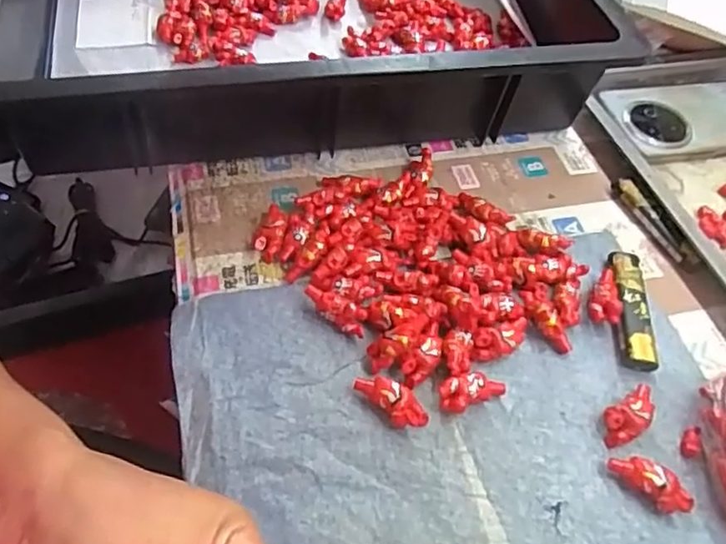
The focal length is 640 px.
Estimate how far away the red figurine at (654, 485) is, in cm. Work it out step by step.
Edges: (611, 457), (688, 513)
Actual size ≈ 4.9 cm
Apparent size = √((688 − 611)² + (513 − 457)²) = 95 px
Distance = focal length × actual size / apparent size = 640 × 4.9 / 95 = 33.0 cm
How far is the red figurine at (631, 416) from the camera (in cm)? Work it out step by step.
Edges: (602, 436), (653, 400)
Actual size ≈ 3.5 cm
Apparent size = √((653 − 602)² + (436 − 400)²) = 62 px
Distance = focal length × actual size / apparent size = 640 × 3.5 / 62 = 36.1 cm
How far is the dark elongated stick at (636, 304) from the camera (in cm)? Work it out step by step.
Edges: (619, 251), (641, 371)
Actual size ≈ 7.7 cm
Apparent size = √((641 − 619)² + (371 − 251)²) = 122 px
Distance = focal length × actual size / apparent size = 640 × 7.7 / 122 = 40.4 cm
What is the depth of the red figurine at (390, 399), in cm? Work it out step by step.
Edges: (368, 377), (422, 427)
Actual size ≈ 4.0 cm
Apparent size = √((422 − 368)² + (427 − 377)²) = 74 px
Distance = focal length × actual size / apparent size = 640 × 4.0 / 74 = 34.6 cm
